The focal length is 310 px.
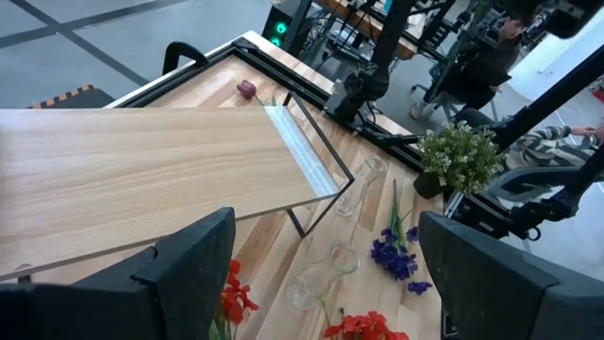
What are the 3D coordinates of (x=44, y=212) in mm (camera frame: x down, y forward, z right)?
(37, 284, -244)

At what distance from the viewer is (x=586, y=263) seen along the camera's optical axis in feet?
8.780

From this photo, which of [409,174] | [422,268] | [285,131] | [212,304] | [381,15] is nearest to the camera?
[212,304]

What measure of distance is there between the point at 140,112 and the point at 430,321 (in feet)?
1.992

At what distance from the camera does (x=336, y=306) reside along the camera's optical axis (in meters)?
0.512

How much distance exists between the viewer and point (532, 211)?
2.815 ft

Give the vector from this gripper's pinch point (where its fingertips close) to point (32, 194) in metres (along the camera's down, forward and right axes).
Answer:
(0.001, 0.179, -0.269)

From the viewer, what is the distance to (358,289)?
0.551 metres

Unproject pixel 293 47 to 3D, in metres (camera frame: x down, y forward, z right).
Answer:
(-0.871, 2.129, -0.076)

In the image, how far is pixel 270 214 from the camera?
574mm

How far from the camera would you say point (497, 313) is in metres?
0.076

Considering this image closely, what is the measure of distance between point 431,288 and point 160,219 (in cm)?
54.6

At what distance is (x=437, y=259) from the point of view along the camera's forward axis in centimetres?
10.5

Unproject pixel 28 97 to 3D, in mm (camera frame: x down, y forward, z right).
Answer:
(-352, 1426, -1297)

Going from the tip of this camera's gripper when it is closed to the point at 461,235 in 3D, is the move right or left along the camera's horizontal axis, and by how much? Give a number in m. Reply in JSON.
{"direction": "right", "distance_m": 0.036}

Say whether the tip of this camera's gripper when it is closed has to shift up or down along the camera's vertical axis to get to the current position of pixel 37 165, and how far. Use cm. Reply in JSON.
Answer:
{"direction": "up", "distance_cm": 2.6}

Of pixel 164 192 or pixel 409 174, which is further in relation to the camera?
pixel 409 174

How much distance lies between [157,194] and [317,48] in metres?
2.213

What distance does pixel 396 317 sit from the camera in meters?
0.547

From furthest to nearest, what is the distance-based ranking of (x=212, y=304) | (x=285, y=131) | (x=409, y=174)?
(x=409, y=174) → (x=285, y=131) → (x=212, y=304)

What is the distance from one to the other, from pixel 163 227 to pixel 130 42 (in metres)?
2.133

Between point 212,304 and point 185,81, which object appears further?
point 185,81

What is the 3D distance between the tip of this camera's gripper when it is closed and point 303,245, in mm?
468

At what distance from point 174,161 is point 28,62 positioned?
5.874 ft

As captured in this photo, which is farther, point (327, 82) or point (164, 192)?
point (327, 82)

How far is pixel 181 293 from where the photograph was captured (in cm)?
6.9

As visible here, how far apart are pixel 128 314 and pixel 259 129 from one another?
44.7 cm
